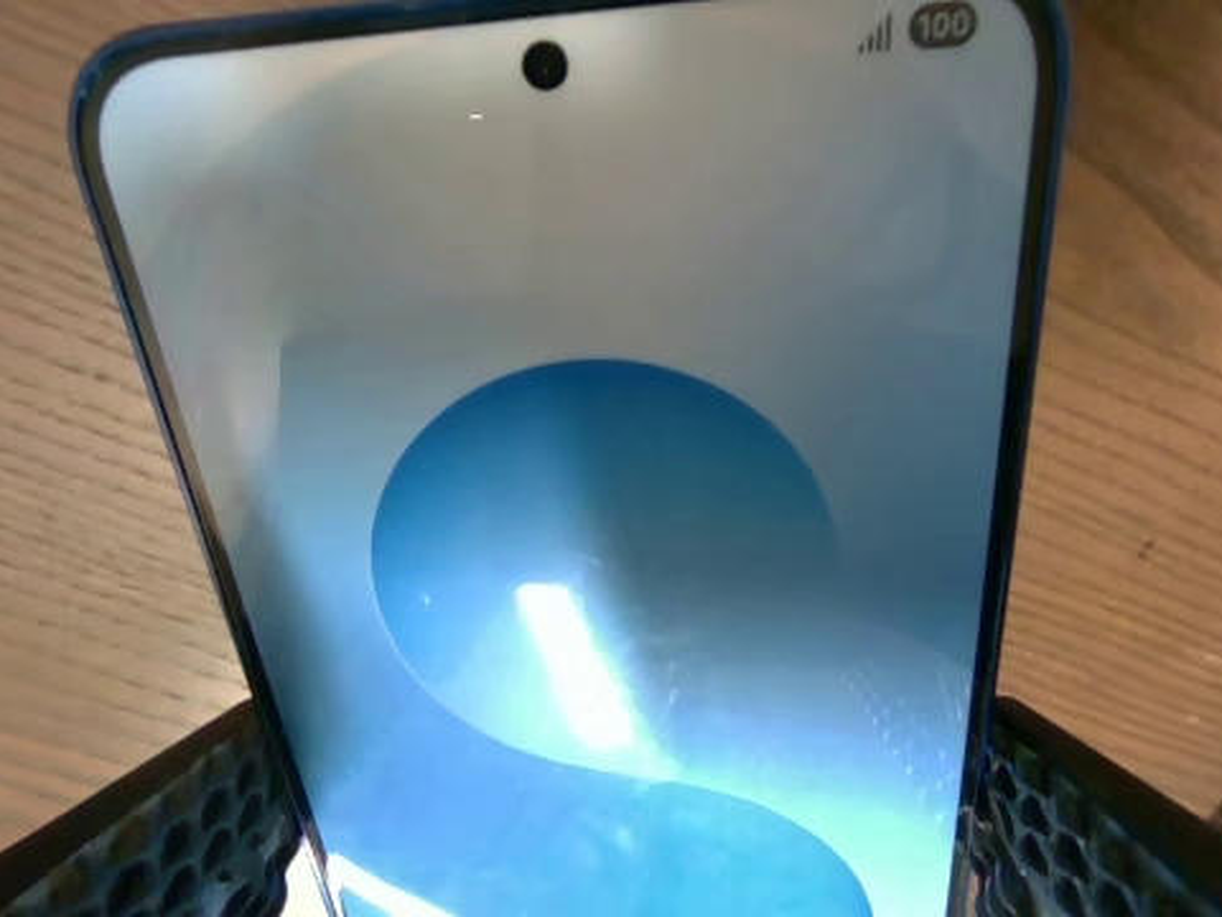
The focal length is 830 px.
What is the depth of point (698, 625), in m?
0.081
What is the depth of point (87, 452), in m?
0.140
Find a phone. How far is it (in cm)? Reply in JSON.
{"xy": [576, 266], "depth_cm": 6.9}
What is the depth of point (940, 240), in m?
0.067
